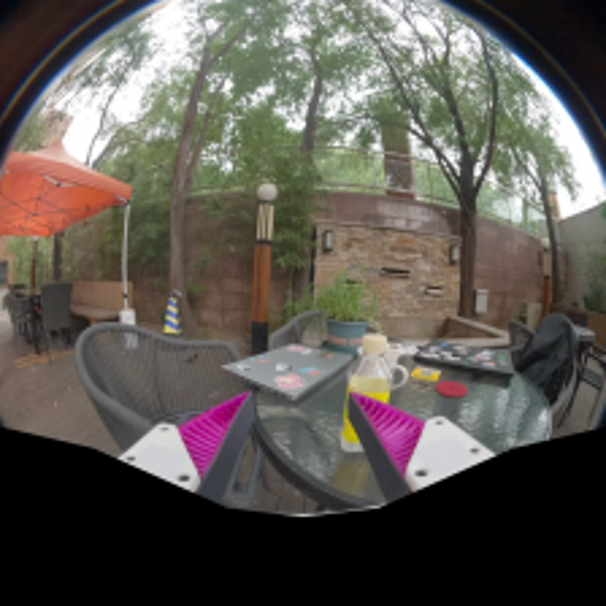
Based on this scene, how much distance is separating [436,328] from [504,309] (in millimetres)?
1736

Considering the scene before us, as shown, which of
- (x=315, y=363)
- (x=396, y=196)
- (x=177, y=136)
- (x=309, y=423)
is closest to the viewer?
(x=309, y=423)

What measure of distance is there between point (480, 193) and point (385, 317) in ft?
10.265

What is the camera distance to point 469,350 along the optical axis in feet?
2.395

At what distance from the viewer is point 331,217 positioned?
3.446 m

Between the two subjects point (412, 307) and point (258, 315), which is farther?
point (412, 307)

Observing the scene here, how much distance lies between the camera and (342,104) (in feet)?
9.498

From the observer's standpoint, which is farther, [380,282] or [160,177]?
[380,282]

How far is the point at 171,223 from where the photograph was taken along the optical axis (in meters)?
2.695

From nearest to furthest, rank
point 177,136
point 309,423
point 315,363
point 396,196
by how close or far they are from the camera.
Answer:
point 309,423
point 315,363
point 177,136
point 396,196

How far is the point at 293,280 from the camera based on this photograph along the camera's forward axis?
342.4 centimetres

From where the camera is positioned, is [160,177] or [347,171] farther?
[347,171]

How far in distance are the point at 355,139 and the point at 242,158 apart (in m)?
1.861

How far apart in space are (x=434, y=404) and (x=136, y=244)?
3.724 meters

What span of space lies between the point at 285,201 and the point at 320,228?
75.5 centimetres

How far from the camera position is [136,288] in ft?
9.319

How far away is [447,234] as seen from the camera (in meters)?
3.443

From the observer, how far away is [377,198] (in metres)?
3.400

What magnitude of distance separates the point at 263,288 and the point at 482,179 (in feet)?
13.806

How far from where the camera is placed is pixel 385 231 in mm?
3472

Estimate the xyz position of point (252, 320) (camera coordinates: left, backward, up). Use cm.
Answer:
(58.1, -262.7, -21.3)

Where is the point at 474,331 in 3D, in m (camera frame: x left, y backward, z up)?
(-2.535, -2.816, -0.442)

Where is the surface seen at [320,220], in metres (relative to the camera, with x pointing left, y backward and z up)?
(-0.247, -3.448, 1.236)
